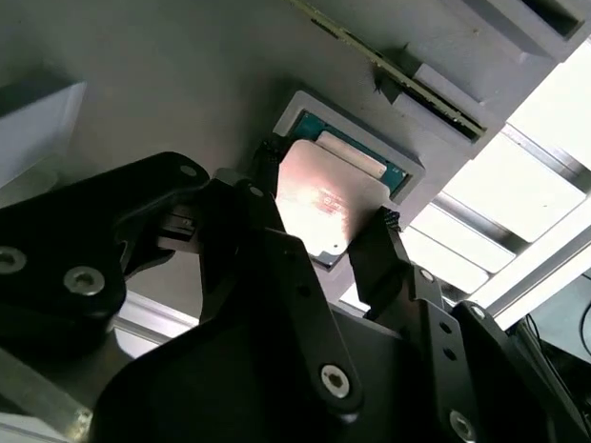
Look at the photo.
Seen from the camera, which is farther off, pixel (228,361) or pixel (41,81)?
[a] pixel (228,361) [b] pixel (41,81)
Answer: b
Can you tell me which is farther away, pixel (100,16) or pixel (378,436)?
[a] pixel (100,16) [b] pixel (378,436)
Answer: a
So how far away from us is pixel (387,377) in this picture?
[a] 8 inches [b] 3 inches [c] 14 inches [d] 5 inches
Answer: b
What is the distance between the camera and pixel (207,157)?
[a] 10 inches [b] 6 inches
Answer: b
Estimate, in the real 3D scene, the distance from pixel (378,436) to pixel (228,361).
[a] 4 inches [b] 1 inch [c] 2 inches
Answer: b
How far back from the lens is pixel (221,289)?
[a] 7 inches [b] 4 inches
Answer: b
